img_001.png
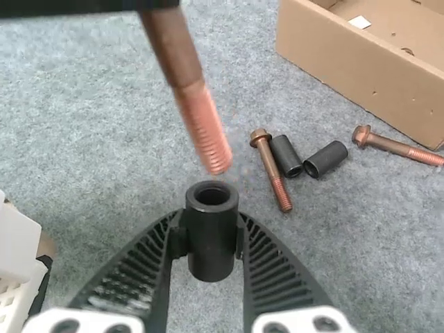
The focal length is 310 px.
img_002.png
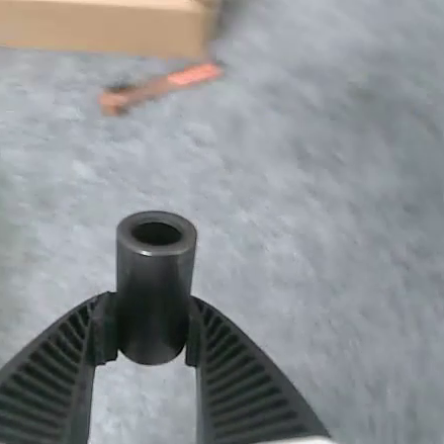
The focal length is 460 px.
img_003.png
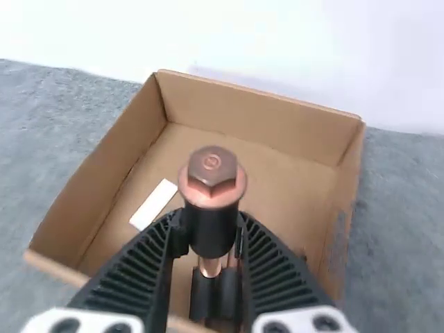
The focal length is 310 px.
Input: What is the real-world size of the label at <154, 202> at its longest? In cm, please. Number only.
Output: 5.1
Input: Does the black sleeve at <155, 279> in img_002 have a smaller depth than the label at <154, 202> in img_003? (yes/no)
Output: yes
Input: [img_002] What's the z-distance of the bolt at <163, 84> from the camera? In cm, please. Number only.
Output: 27.6
